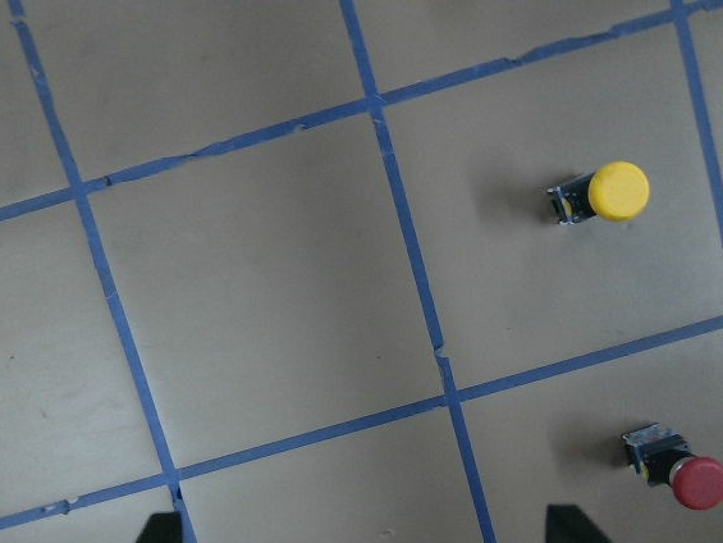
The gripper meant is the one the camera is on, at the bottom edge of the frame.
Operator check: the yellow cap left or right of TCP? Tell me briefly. It's right for the yellow cap.
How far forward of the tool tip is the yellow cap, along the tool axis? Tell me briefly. The yellow cap is 23.7 centimeters ahead.
